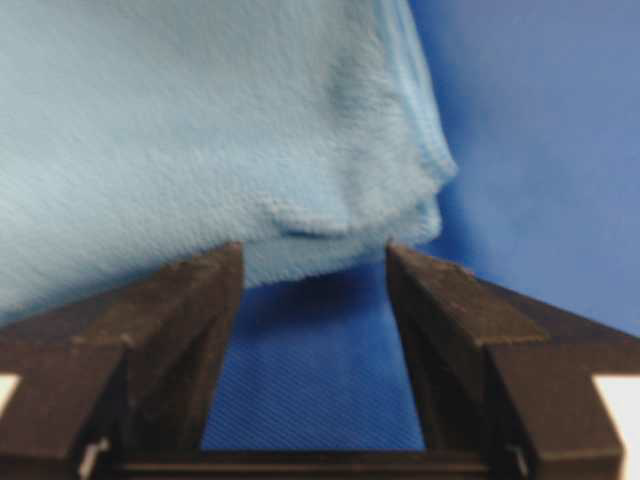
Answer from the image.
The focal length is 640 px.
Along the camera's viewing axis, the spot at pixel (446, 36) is 19 centimetres out.
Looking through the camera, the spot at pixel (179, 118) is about 18 centimetres away.
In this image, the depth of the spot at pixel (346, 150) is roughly 18 centimetres.
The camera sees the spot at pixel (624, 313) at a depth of 17 centimetres.
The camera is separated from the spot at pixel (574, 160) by 18 centimetres.
